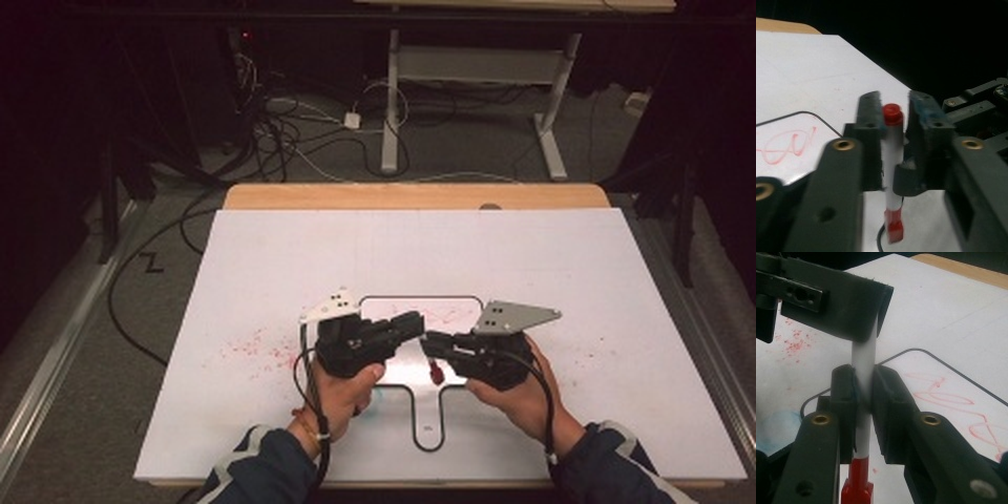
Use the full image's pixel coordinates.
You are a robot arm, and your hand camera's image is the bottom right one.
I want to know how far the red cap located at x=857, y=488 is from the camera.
That's 10.6 cm.
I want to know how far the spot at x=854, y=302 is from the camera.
About 8.2 cm.
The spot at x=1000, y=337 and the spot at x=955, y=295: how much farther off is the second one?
Close to 8.0 cm.
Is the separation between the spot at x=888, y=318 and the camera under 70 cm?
Yes.
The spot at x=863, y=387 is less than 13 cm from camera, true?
Yes.
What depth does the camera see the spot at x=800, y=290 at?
It's 8.3 cm away.
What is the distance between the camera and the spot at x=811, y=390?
I'd say 23.4 cm.
